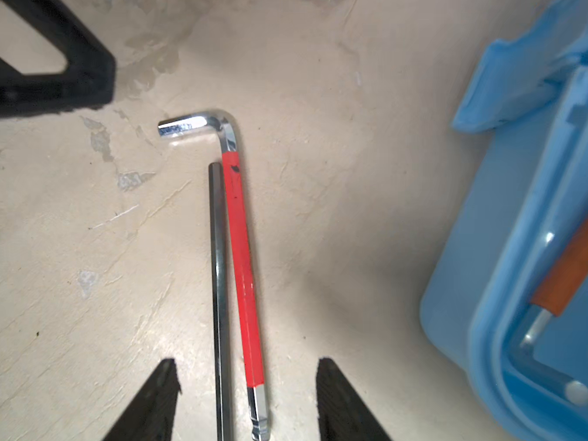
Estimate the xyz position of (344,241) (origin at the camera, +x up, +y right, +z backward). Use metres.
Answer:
(-0.011, 0.027, -0.178)

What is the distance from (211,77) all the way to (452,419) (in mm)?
231

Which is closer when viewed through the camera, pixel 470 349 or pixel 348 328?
pixel 470 349

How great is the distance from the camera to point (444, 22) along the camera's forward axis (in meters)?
0.19

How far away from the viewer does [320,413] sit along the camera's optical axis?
97mm

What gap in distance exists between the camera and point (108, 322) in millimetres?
177

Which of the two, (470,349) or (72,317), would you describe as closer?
(470,349)

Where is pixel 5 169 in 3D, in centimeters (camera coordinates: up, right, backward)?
(3.6, -21.9, -19.0)

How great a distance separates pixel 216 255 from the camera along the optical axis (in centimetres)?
17.2

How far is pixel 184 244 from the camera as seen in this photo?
0.592 ft

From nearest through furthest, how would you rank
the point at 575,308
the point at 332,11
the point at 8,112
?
the point at 8,112 → the point at 575,308 → the point at 332,11

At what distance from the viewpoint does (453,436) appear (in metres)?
0.17

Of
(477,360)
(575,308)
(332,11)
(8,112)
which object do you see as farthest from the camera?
(332,11)

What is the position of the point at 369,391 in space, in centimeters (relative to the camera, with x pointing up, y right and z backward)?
(-8.6, 3.9, -17.0)

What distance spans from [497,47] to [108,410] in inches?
11.80

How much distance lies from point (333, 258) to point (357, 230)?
0.067ft

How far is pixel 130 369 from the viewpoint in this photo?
17.4cm

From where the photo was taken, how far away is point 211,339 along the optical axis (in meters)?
0.17

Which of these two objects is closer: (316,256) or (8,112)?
(8,112)

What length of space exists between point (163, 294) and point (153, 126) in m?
0.11

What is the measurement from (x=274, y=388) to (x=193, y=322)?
0.06 m

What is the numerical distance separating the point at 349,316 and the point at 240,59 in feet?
0.55

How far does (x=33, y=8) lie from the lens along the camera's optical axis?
64 millimetres
